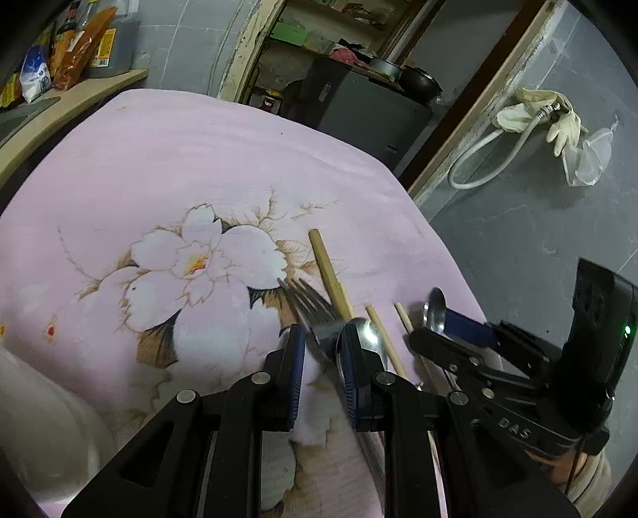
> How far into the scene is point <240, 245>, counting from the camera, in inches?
5.9 in
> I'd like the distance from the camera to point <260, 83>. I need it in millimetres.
1302 mm
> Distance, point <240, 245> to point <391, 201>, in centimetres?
21.0 cm
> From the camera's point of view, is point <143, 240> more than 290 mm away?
no
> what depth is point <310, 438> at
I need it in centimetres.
9.9 cm
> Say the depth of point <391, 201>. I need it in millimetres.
290 mm
